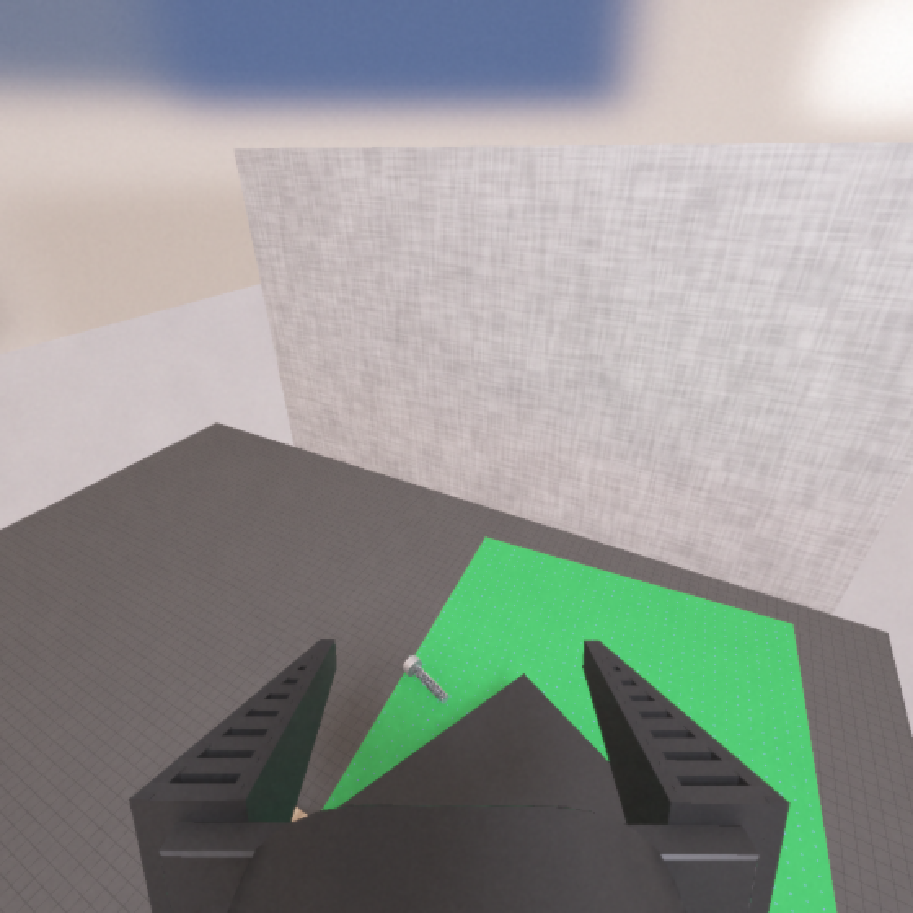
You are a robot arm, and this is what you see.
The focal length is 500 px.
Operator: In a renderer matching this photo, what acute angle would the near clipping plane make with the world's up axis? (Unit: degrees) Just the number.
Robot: 32
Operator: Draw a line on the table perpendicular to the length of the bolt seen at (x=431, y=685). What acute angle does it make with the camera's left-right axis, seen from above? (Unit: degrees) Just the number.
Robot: 43
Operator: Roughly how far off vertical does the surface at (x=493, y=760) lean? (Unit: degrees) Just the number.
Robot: 90
